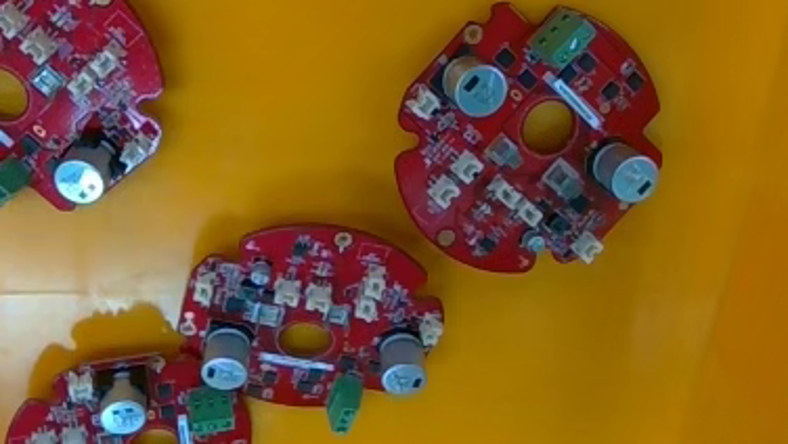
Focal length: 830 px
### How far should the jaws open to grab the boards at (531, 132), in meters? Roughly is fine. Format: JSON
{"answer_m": 0.09}

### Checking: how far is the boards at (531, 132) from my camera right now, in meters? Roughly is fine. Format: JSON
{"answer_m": 0.28}

